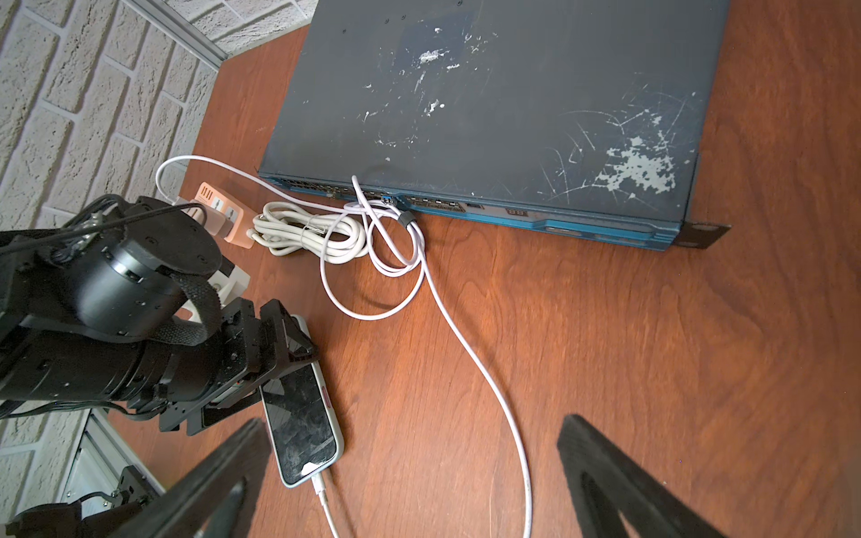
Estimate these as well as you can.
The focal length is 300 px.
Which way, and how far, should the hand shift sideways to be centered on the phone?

left: 109 millimeters

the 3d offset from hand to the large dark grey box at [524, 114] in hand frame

right: 83 millimeters, up: 80 millimeters, forward: 199 millimeters

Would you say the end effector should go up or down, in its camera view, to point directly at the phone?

down

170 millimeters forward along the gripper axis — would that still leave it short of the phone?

no

